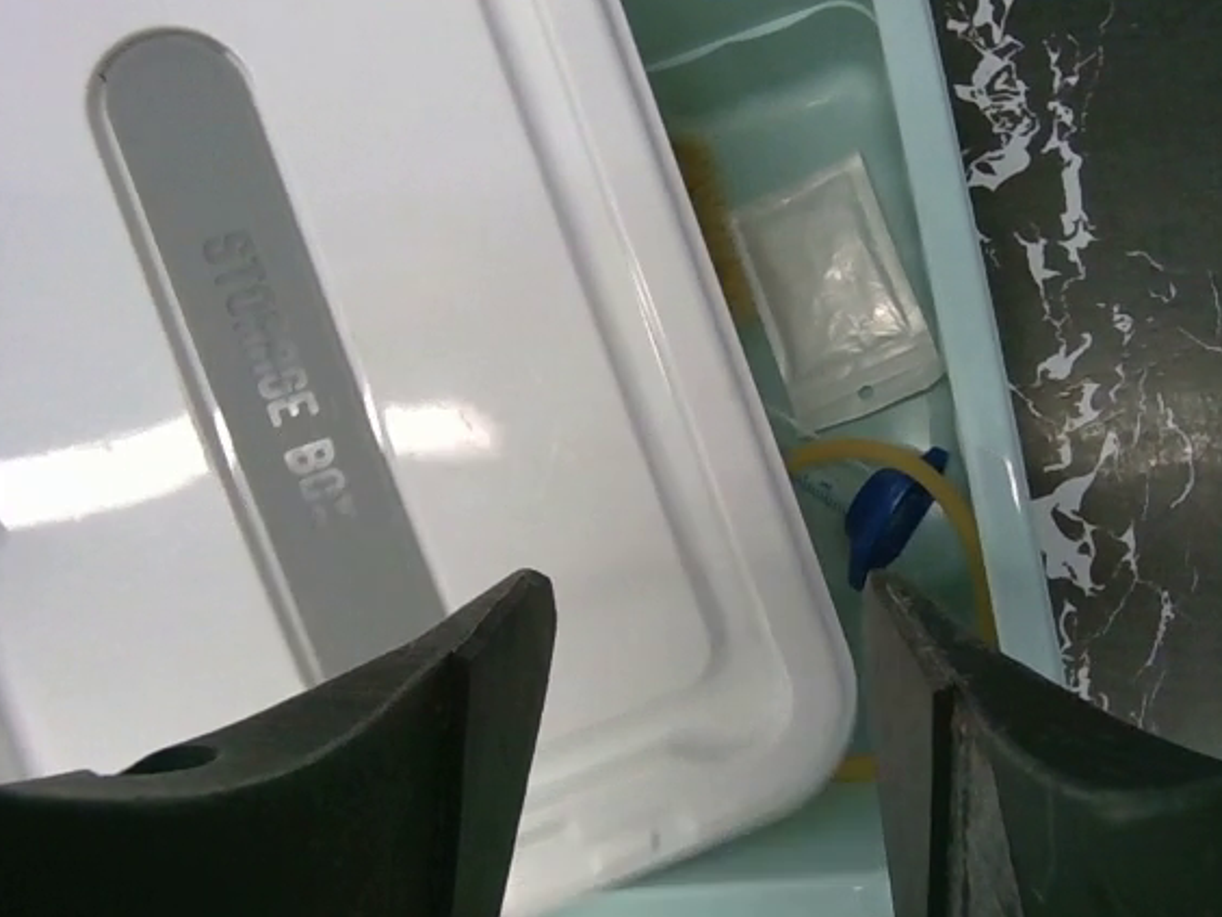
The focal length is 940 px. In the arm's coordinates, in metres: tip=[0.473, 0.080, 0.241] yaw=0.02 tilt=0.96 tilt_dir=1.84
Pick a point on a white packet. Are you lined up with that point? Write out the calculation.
White packet: at (833, 285)
Where the gripper would land if lowered straight down: (803, 571)
Error right in the picture ≈ -0.030 m (measured parallel to the ground, though from here the point appears right of the landing spot)
Error up in the picture ≈ 0.102 m
Picture right, in the arm's axes = (cos(yaw), sin(yaw)) = (cos(0.02), sin(0.02)) = (1.000, 0.020)
Picture up, in the arm's axes = (-sin(yaw), cos(yaw)) = (-0.020, 1.000)
Move = error right · picture right + error up · picture up = -0.030 · (1.000, 0.020) + 0.102 · (-0.020, 1.000) = (-0.032, 0.101) m
Target = tip + move = (0.473, 0.080) + (-0.032, 0.101) = (0.441, 0.181) m
Distance to move = √((-0.032)² + 0.101²) = 0.106 m
Lined up (within 0.02 m)? 0.106 ≥ 0.02, so no
